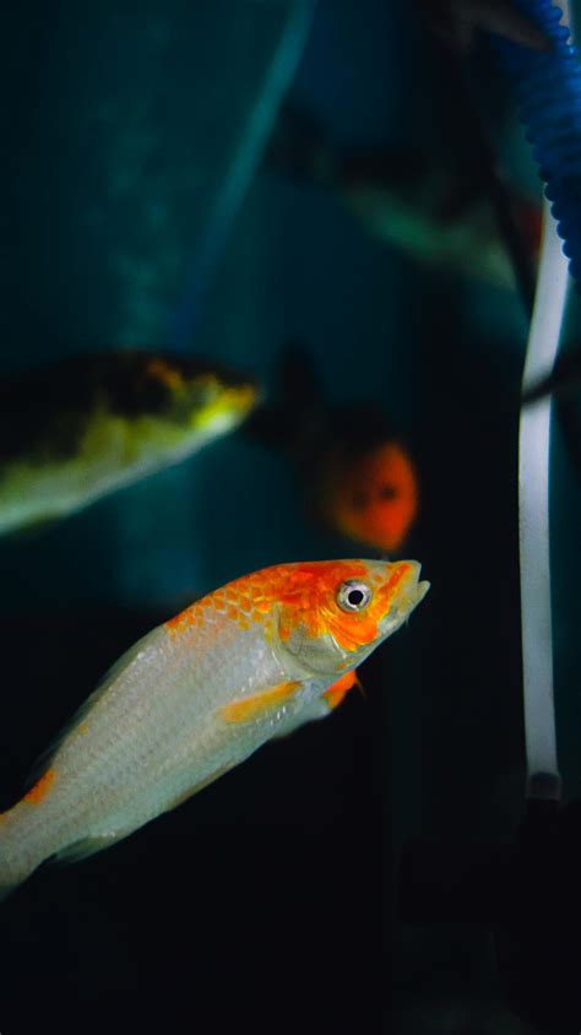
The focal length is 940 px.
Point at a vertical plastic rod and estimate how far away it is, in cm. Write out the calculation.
Position in the image: (538, 521)
Edge pixels: (533, 796), (548, 207)
Apparent size = √((548 - 533)² + (796 - 207)²) = 589 px
Real size ≈ 16.0 cm
Depth = focal length · real size / apparent size = 940 · 16.0 / 589 = 25.5 cm
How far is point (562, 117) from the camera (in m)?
0.25
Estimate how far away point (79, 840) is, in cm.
23.3
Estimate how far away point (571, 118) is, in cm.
25.1
